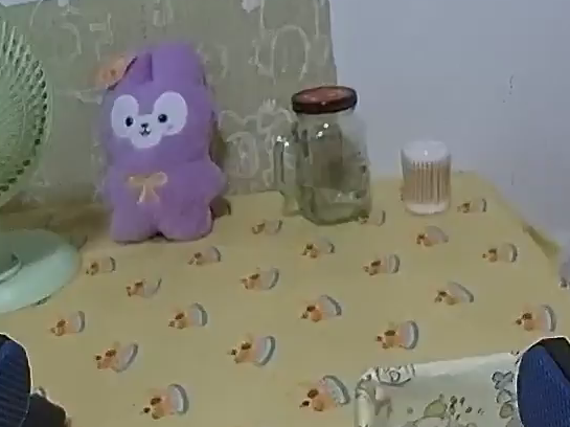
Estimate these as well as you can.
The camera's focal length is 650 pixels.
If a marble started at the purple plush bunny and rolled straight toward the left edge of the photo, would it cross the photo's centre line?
no
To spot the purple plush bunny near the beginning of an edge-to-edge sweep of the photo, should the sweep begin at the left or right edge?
left
